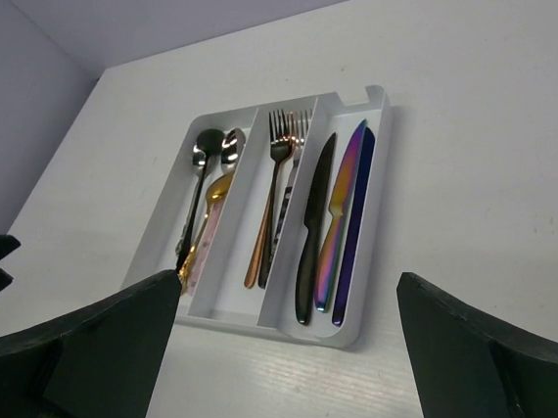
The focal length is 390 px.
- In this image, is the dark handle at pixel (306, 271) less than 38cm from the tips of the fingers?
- yes
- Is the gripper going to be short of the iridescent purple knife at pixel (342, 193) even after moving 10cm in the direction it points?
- yes
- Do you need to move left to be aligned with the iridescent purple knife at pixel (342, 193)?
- no
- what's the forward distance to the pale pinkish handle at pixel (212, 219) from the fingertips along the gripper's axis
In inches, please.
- 8.3in
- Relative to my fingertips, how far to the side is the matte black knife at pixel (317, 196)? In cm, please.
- 2.1cm to the right
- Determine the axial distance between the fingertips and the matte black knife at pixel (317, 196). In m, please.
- 0.200m
